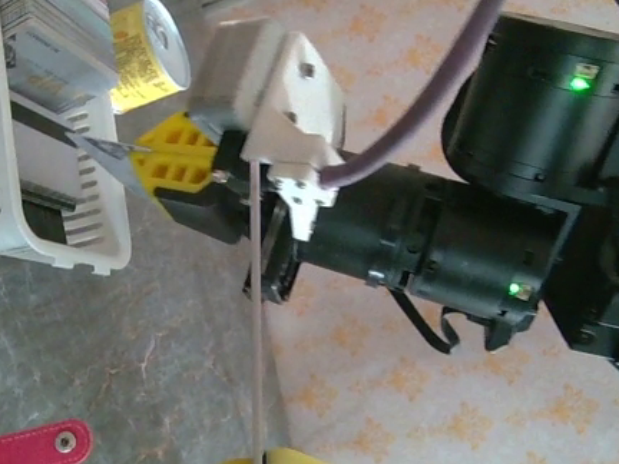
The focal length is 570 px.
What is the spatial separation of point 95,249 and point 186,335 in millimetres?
169

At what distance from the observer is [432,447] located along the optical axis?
0.719 meters

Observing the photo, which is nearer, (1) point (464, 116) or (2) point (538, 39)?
(2) point (538, 39)

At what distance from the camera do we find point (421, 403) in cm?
73.0

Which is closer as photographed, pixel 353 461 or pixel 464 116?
pixel 464 116

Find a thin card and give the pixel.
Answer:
[257, 358]

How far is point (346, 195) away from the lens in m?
0.248

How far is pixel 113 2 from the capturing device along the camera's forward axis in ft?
1.741

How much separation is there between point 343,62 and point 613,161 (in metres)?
0.645

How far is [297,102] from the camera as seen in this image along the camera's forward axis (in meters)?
0.199

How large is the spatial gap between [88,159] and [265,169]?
0.218 meters

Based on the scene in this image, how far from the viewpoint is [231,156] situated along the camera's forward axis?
0.200 m

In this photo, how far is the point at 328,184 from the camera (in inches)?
7.52

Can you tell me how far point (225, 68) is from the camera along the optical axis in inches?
7.61

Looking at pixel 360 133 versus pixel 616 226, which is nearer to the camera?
pixel 616 226

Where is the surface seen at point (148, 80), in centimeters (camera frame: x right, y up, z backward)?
(-12.6, 11.8, -43.9)

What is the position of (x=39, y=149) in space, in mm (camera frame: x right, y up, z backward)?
(-163, 50, -330)

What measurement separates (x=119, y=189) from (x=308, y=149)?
20.9 cm

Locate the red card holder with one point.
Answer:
(13, 456)
